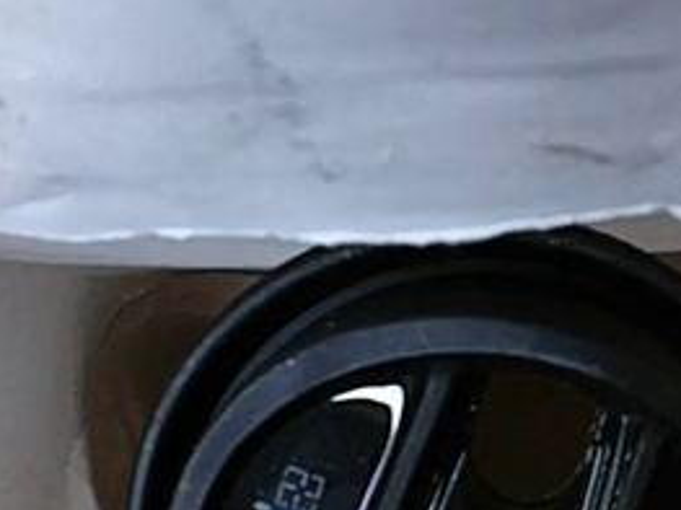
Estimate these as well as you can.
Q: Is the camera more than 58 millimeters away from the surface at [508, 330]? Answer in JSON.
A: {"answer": true}
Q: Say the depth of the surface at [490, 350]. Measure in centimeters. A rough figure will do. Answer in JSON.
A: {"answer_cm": 9}
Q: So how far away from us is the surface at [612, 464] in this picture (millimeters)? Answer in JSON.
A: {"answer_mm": 91}
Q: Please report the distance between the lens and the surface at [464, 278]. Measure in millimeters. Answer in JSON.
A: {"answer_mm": 95}
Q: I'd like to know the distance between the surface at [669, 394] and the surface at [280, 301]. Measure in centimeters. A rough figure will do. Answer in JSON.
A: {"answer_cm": 4}
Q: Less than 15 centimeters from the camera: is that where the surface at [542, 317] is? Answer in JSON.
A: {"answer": true}
